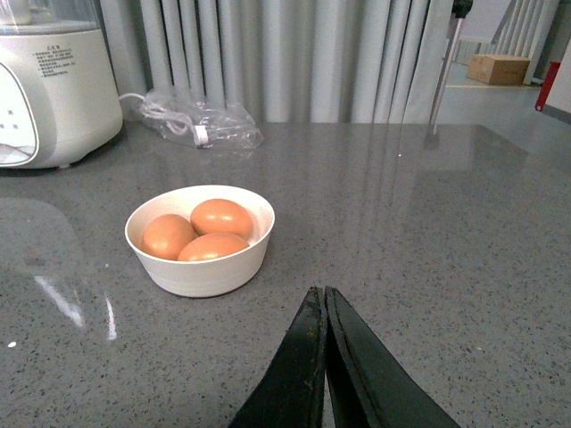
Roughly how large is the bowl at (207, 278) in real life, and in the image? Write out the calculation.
Real span ≈ 10.5 cm
Edges: (128, 241), (268, 241)
Span in the image = 268 - 128 = 140 px
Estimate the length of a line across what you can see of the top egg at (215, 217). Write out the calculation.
Real span ≈ 5.4 cm
Edges: (191, 215), (251, 221)
Span in the image = sqrt((251 - 191)^2 + (221 - 215)^2) = 60 px
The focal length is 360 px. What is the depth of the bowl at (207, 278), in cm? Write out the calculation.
Depth = focal length * real span / span in the image = 360 * 10.5 / 140 = 27.0 cm
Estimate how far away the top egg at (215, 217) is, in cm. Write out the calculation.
Depth = focal length * real span / span in the image = 360 * 5.4 / 60 = 32.4 cm
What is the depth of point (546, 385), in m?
0.217
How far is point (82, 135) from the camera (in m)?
0.467
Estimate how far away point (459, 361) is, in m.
0.230
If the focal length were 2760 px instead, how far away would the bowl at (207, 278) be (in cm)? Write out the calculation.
Depth = focal length * real span / span in the image = 2760 * 10.5 / 140 = 207.0 cm
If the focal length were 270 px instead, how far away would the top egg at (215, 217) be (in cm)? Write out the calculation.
Depth = focal length * real span / span in the image = 270 * 5.4 / 60 = 24.3 cm
